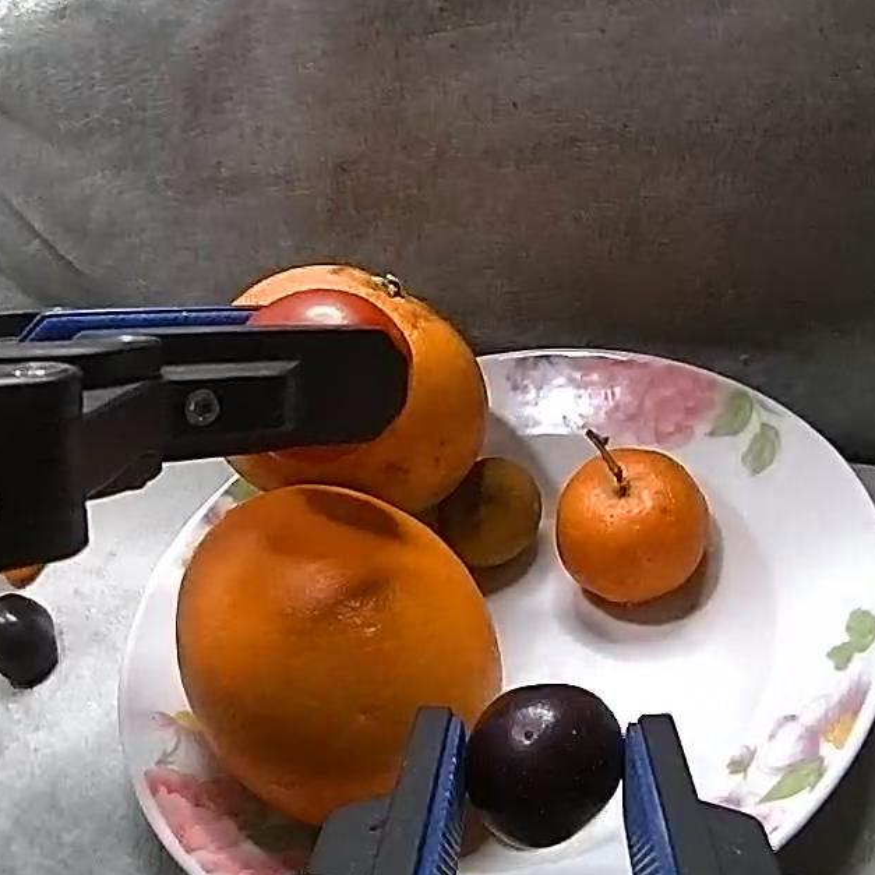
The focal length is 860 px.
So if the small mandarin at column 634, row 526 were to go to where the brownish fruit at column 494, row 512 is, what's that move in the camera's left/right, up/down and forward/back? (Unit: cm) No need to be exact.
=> left: 3, up: 0 and forward: 2
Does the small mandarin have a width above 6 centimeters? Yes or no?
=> No.
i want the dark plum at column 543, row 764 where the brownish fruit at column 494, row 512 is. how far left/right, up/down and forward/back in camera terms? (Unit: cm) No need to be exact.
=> left: 1, up: 3 and forward: 11
